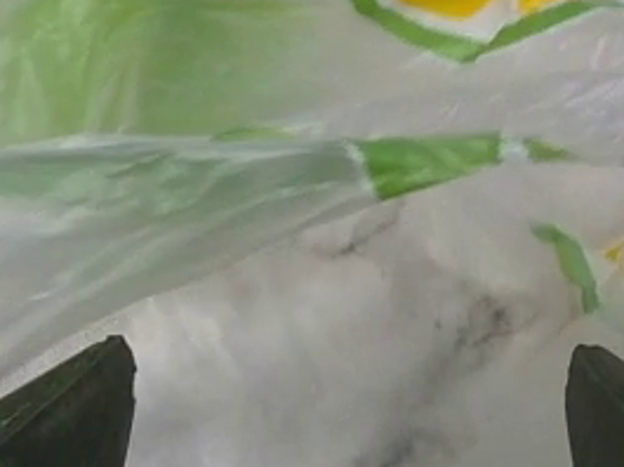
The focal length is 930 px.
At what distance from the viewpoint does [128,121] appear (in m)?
0.22

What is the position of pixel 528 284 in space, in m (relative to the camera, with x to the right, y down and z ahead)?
(0.055, 0.013, 0.229)

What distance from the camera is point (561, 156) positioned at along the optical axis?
0.22m

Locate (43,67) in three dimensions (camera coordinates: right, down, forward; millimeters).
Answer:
(-60, -37, 214)

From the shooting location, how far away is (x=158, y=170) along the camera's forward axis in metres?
0.21

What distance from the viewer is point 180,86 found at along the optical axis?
0.22 m

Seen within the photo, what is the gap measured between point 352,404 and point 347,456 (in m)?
0.01

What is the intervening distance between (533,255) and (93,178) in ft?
0.35

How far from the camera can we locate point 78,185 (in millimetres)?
209

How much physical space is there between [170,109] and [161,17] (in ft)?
0.07

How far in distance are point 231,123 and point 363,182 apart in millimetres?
34

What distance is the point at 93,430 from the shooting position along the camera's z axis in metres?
0.13

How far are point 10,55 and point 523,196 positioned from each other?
0.13 metres

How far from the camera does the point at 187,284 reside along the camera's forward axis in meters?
0.21

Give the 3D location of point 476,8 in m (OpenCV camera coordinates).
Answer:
(0.041, -0.055, 0.225)

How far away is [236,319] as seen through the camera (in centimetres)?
21.4

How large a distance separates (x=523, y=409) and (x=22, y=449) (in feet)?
0.48

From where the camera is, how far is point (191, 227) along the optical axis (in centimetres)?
21.1
